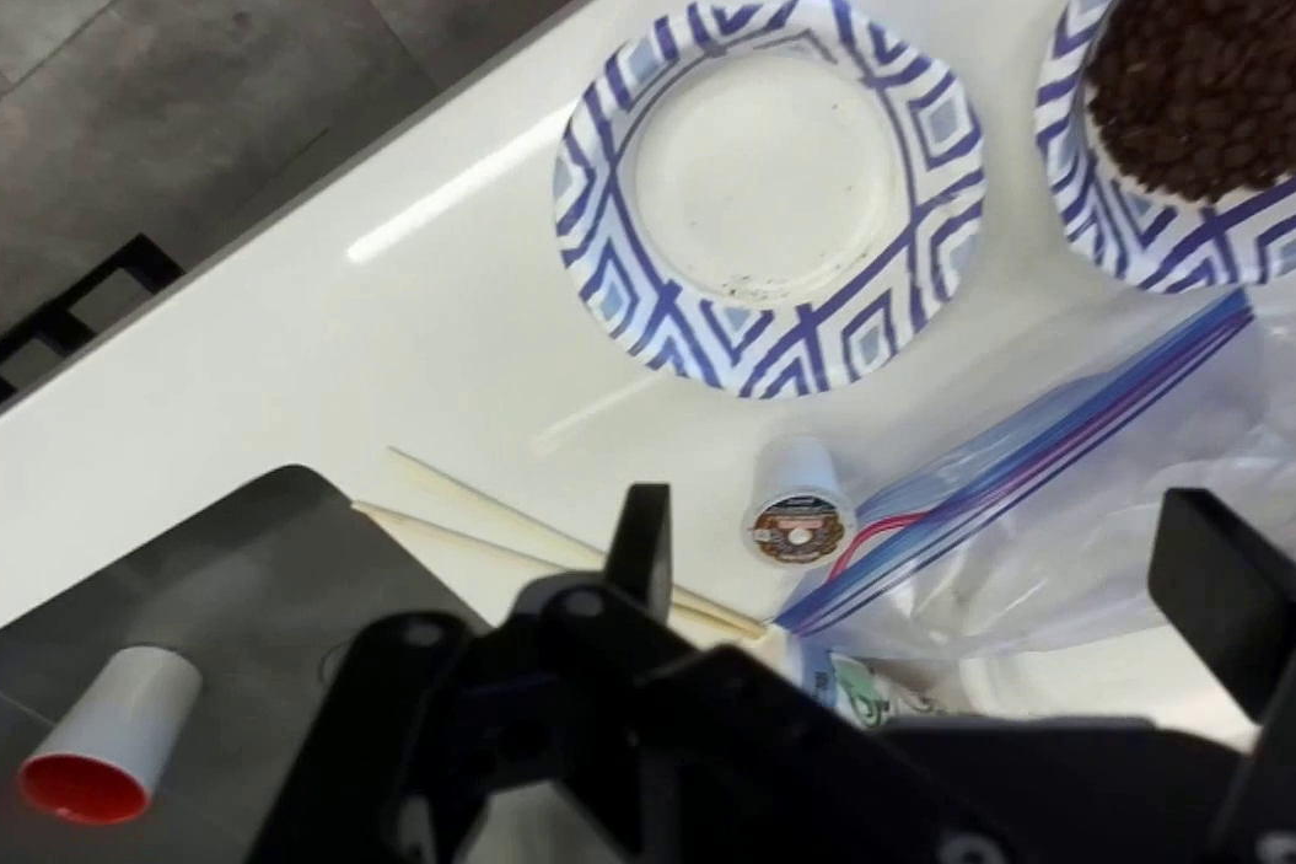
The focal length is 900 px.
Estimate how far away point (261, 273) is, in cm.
36.8
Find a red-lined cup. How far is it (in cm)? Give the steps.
Pixel: (114, 729)
Endpoints: (75, 704), (163, 777)
Apparent span = √((163 - 75)² + (777 - 704)²) = 114 px
Actual span ≈ 9.0 cm
Depth = focal length · actual span / apparent span = 900 · 9.0 / 114 = 71.1 cm
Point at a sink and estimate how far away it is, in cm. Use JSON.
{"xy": [280, 575], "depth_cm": 71.1}
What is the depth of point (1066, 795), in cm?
8.6
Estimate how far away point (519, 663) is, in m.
0.111
